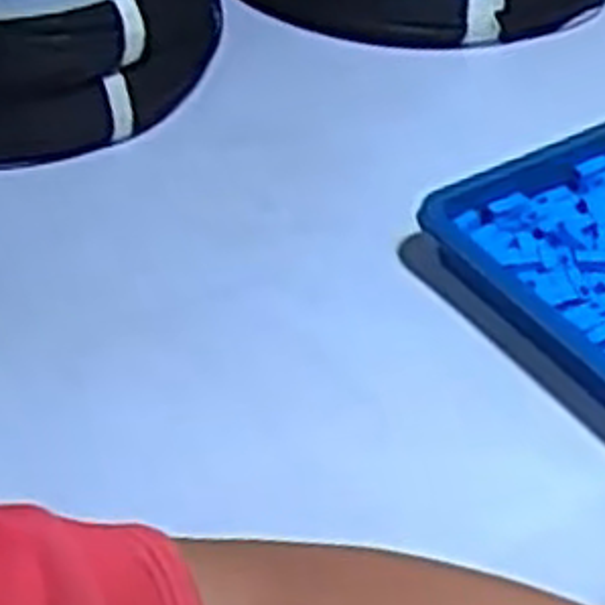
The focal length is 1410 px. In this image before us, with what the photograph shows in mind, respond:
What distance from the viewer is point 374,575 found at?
0.362 metres

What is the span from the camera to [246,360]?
0.735 metres

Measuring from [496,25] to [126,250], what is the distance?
1.037 feet

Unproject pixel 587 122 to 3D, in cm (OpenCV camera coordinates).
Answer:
(16.5, -10.4, 81.4)

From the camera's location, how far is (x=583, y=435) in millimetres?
693

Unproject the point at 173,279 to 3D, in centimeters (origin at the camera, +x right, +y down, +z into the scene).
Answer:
(-6.9, -1.2, 76.2)

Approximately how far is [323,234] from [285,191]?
0.150 feet

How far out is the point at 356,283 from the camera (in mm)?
773

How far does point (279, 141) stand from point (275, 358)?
0.181 meters

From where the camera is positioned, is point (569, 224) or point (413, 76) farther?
point (413, 76)

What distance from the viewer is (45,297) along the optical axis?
74.5cm

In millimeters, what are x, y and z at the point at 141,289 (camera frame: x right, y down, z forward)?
(-86, -7, 756)

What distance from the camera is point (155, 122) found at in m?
0.837

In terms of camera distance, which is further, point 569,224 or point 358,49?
point 358,49

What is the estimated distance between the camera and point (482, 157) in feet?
2.680

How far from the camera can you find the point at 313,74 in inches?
35.98

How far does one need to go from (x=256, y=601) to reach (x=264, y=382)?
1.215ft

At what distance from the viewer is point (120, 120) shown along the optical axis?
0.820m

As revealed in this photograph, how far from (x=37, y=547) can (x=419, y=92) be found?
63.5 cm

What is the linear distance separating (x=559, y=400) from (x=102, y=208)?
0.275 meters

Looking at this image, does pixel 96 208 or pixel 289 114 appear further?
pixel 289 114
